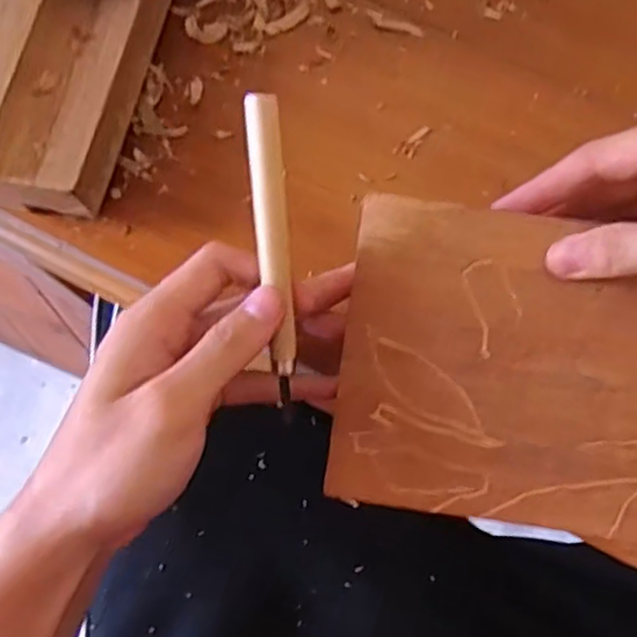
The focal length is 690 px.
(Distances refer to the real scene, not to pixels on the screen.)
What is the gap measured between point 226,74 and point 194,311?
166mm

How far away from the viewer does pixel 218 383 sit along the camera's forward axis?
268 millimetres

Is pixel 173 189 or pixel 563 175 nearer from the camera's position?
pixel 563 175

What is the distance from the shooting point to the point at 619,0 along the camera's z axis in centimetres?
38.5

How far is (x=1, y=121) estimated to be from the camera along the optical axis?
355 mm

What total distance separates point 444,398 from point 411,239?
0.225ft

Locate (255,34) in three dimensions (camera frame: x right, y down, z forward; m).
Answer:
(-0.030, -0.148, 0.403)

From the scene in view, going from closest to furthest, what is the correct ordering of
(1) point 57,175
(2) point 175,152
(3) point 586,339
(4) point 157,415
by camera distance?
(4) point 157,415 → (3) point 586,339 → (1) point 57,175 → (2) point 175,152

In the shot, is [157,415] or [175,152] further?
[175,152]

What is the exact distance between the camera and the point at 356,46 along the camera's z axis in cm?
39.4

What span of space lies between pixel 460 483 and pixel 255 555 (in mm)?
157

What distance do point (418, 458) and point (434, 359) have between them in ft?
0.14

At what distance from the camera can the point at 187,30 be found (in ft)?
1.33

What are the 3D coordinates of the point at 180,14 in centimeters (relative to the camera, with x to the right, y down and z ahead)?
(-7.0, -15.7, 40.8)

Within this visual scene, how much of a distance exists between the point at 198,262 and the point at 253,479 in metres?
0.17

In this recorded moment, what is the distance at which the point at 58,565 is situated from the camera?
268 mm

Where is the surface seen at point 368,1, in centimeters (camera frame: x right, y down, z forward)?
(3.0, -16.7, 40.2)

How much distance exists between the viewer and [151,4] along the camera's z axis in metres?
0.39

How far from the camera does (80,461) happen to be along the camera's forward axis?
26.2 cm

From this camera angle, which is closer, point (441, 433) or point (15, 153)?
point (441, 433)

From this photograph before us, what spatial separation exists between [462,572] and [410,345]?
0.17 metres

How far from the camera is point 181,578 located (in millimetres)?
383

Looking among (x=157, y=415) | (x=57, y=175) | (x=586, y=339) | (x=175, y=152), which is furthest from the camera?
(x=175, y=152)
